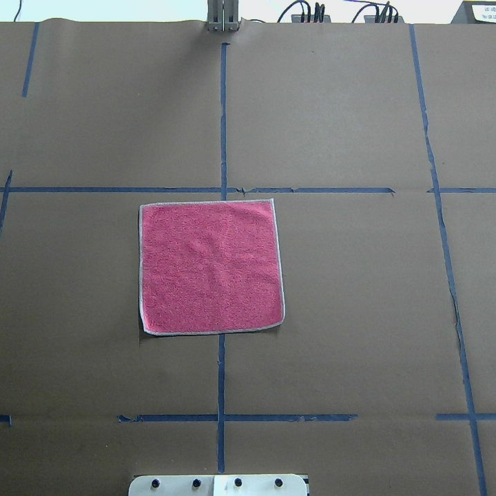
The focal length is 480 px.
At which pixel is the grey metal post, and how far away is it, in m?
(223, 16), 0.991 m
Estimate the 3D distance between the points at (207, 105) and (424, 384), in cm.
65.1
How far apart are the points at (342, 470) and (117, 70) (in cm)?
84.9
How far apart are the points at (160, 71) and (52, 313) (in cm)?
52.7
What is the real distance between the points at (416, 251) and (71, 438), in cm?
65.3
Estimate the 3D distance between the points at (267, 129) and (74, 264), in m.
0.443
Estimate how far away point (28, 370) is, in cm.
77.9
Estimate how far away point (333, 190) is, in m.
0.899
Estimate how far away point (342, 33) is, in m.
1.029
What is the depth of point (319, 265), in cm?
84.8
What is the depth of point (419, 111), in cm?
97.0
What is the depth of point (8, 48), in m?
1.014
